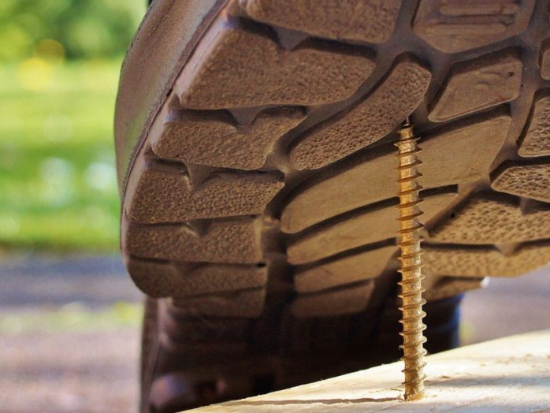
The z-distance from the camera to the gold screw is 0.295 meters.
